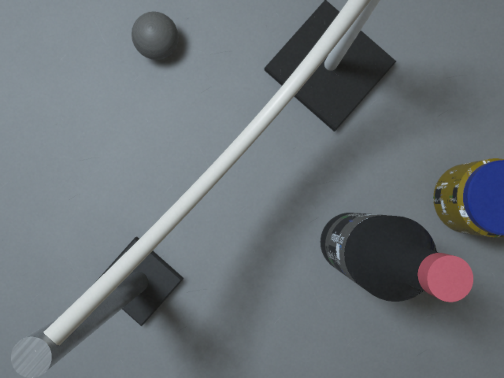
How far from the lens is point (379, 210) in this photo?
611mm

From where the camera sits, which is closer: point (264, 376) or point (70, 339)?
point (70, 339)

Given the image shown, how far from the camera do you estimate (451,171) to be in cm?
58.7

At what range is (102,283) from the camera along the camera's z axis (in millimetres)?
338

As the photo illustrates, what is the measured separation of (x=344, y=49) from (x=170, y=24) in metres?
0.21

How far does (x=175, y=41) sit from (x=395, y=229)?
0.35m

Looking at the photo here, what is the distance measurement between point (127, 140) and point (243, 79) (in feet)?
0.55

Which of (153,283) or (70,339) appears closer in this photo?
(70,339)

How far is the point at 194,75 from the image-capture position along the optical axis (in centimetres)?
61.4

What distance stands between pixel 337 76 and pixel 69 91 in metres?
0.34

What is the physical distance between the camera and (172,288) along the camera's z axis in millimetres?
590

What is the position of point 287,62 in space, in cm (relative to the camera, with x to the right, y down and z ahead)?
(4.4, -15.9, 60.1)

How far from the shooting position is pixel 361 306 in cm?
60.6

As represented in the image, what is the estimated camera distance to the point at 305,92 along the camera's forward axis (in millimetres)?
600

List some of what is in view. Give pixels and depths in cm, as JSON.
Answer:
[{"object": "ball", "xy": [154, 35], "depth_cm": 56.0}]

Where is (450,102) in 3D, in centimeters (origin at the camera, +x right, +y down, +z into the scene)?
(25.7, -11.2, 61.6)

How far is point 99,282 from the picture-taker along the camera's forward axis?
0.34 m

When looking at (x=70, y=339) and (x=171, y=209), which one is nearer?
(x=70, y=339)
